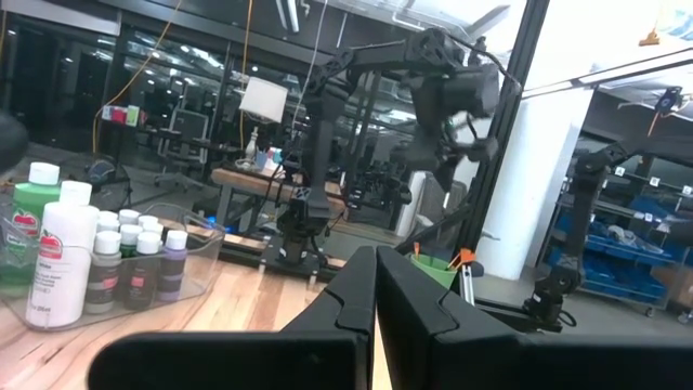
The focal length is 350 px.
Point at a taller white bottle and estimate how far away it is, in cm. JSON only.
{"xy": [70, 217], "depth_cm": 37.2}
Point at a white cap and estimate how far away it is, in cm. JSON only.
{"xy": [44, 172], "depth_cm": 41.7}
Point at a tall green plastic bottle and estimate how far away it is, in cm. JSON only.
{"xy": [37, 193], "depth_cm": 40.9}
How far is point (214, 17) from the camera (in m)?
3.75
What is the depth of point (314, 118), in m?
0.71
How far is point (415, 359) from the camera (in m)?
0.07
